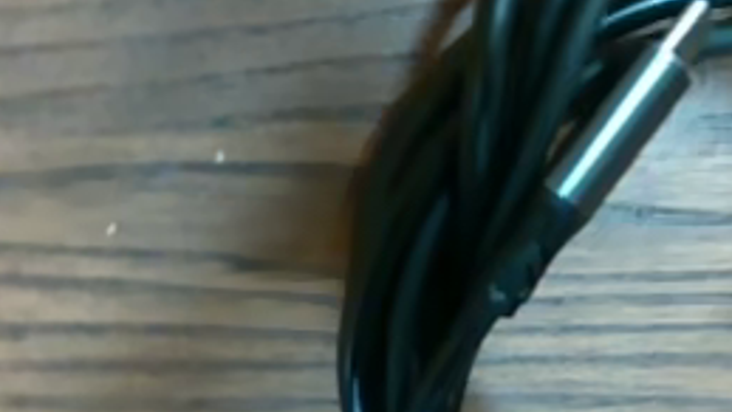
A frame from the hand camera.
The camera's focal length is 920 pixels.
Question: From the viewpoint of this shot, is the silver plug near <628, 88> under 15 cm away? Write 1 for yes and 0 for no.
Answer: 1

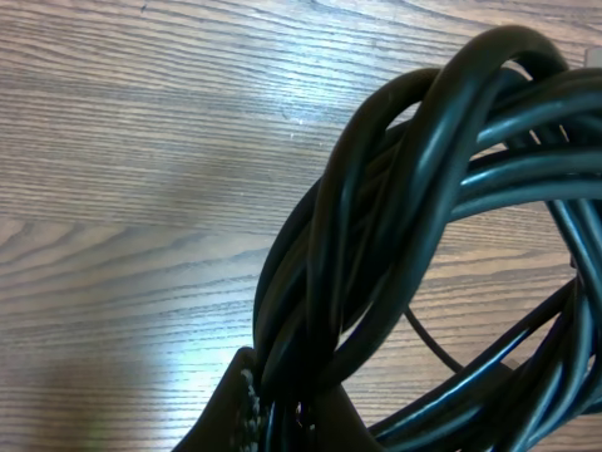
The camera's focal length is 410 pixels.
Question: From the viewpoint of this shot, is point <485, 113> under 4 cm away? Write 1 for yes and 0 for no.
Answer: 0

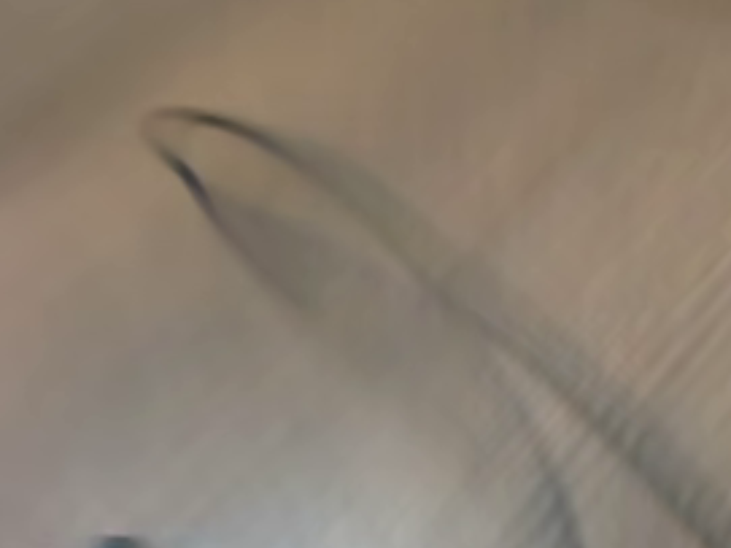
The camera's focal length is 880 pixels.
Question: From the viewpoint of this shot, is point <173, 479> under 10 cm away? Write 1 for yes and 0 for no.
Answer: 0

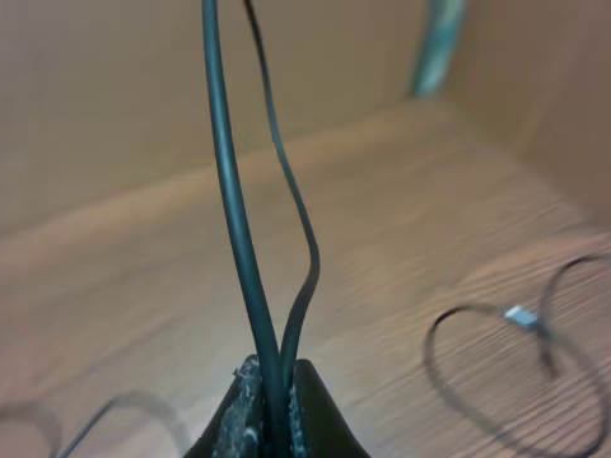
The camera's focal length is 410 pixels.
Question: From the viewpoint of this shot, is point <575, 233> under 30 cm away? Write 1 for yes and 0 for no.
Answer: 0

